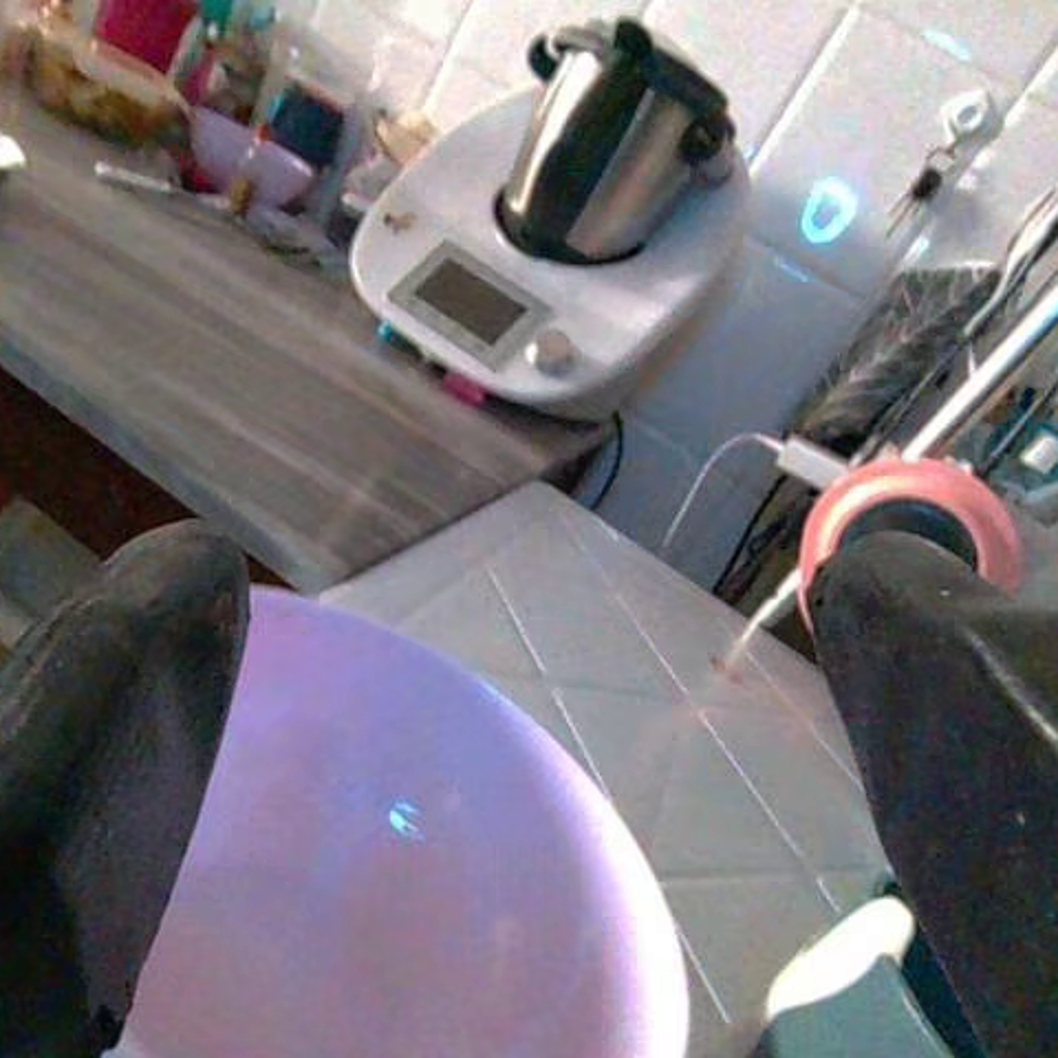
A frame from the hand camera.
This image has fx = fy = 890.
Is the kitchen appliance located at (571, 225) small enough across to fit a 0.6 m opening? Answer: yes
